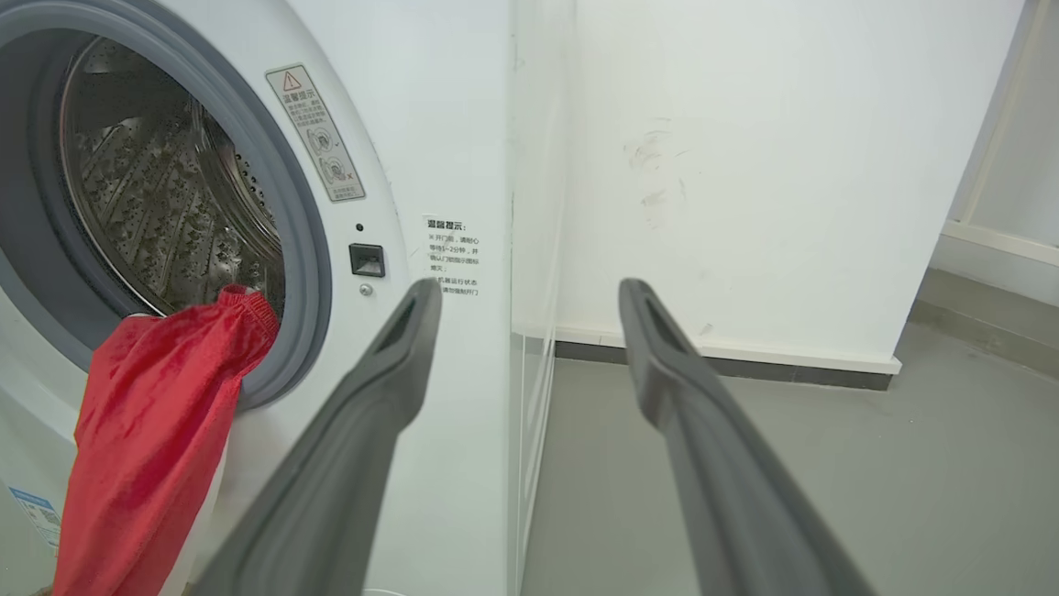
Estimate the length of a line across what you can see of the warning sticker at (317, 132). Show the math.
Real size ≈ 8.2 cm
Endpoints: (284, 69), (352, 199)
Size in pixels = √((352 − 284)² + (199 − 69)²) = 147 px
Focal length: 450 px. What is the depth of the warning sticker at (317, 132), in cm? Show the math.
Distance from the camera = focal length × real size / size in pixels = 450 × 8.2 / 147 = 25.1 cm
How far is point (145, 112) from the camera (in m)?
0.592
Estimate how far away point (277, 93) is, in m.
0.261
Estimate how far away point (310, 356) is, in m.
0.342
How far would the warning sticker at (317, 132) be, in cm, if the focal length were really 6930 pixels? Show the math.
Distance from the camera = focal length × real size / size in pixels = 6930 × 8.2 / 147 = 386.6 cm
